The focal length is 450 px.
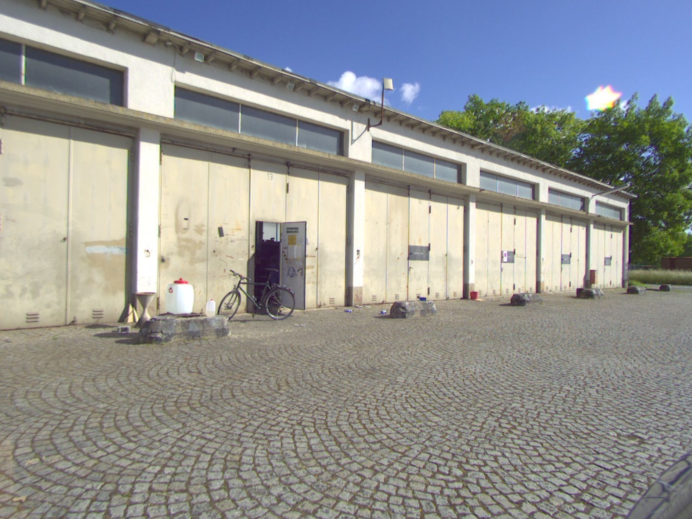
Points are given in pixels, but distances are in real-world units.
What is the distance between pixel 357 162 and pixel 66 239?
738 cm

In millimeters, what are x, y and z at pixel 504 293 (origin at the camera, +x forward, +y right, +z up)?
(18967, 6395, -1313)

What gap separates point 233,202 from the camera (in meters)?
10.2

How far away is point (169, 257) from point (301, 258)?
3064 millimetres

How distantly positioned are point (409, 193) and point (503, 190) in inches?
240

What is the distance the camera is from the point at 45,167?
24.7ft

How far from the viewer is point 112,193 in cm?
834

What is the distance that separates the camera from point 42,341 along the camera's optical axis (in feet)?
21.2

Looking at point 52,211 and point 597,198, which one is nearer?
point 52,211

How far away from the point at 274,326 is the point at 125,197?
149 inches

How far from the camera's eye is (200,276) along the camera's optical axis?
9.62 metres

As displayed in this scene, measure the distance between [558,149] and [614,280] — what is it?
9.62 metres

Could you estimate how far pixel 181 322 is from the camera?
687 centimetres

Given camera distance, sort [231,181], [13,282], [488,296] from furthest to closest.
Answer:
[488,296] → [231,181] → [13,282]

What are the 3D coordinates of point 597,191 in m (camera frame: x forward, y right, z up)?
(25.51, 13.42, 3.51)

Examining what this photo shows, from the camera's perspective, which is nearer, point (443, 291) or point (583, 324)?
point (583, 324)

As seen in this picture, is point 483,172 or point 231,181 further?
point 483,172

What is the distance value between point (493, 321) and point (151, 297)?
741cm

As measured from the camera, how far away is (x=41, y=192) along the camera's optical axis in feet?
24.5

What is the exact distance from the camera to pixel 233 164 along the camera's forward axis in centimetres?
1015

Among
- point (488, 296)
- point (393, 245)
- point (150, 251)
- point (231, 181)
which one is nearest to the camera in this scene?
point (150, 251)

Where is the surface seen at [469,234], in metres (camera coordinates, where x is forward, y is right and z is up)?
(16.98, 4.47, 0.89)

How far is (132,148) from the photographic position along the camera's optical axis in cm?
855
